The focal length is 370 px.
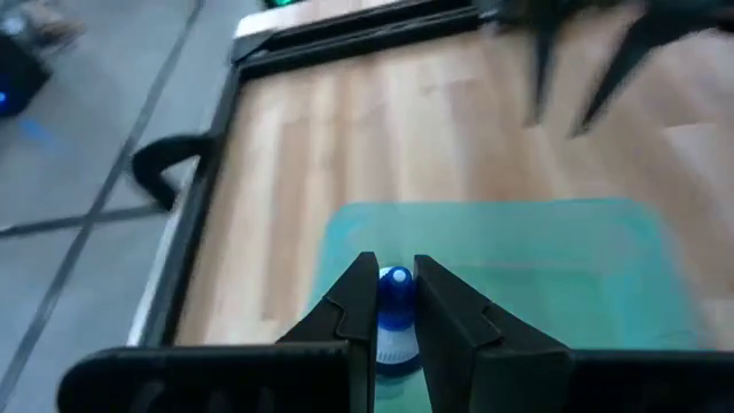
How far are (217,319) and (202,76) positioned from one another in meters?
2.402

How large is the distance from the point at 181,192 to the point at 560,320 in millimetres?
356

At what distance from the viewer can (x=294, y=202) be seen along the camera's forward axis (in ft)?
1.151

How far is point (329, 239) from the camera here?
0.316 metres

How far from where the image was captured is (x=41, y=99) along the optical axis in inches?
103.96

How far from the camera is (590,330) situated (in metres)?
0.230

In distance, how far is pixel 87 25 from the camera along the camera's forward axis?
3.279 meters

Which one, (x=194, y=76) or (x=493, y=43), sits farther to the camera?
(x=194, y=76)

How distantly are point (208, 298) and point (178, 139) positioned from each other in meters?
0.175

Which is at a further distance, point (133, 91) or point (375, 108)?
point (133, 91)

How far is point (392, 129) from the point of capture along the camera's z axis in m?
0.379

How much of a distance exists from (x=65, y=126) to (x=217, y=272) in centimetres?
276.5

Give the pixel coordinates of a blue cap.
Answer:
(396, 285)

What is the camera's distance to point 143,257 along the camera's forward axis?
1.527 metres

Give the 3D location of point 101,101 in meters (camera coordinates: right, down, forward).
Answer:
(-1.769, -0.721, 2.427)

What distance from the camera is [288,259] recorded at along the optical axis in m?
0.314

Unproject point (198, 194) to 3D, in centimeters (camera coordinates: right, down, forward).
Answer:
(-17.0, -1.6, 36.9)

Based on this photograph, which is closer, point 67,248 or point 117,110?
point 67,248
